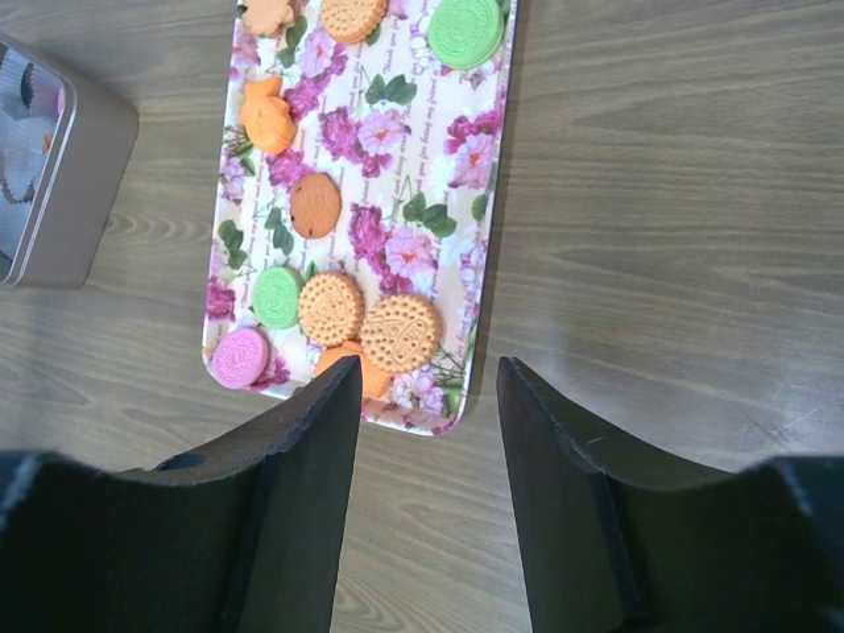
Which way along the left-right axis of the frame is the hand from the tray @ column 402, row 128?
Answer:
right
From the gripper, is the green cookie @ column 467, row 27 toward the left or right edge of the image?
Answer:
right
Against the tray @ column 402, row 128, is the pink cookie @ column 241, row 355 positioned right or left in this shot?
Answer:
left
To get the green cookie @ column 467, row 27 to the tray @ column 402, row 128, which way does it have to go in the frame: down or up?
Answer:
down
